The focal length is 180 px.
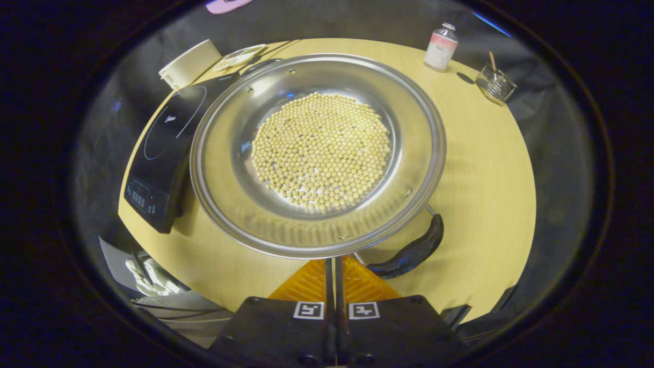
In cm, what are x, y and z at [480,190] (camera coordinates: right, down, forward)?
(23.3, 1.1, 18.5)

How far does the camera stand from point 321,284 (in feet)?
0.30

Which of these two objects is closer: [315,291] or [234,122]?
[315,291]

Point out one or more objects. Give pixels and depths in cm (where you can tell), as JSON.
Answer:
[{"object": "steel pot", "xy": [318, 150], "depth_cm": 20.7}, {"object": "desk", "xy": [488, 165]}]

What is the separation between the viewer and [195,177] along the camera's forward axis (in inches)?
5.70

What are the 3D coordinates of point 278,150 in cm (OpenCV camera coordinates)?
(-6.2, -4.9, 20.9)

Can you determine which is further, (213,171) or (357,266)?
(213,171)

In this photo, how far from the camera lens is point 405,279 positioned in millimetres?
164

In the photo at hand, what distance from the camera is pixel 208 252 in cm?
19.1

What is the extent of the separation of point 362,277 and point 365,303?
38mm

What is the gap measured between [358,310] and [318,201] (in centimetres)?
14.1

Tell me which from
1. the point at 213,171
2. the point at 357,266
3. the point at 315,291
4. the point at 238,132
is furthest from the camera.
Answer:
the point at 238,132

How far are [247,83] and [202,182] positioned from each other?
15.9 centimetres

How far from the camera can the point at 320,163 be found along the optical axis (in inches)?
7.96

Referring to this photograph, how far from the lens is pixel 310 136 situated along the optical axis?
0.696 feet

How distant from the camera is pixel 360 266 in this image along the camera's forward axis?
11.3 cm

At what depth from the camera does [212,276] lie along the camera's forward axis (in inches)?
7.08

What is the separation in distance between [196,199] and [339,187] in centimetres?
22.7
